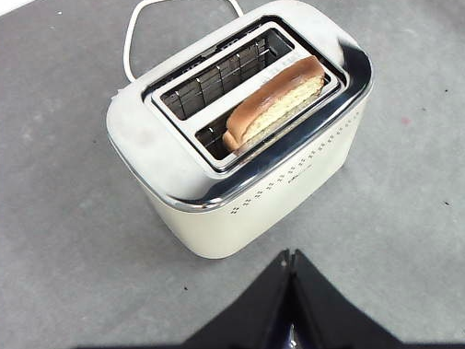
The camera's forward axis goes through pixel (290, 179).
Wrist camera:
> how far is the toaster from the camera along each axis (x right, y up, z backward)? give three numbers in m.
[-0.059, -0.015, -0.346]
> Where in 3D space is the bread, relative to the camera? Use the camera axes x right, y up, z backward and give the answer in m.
[0.009, 0.085, -0.362]
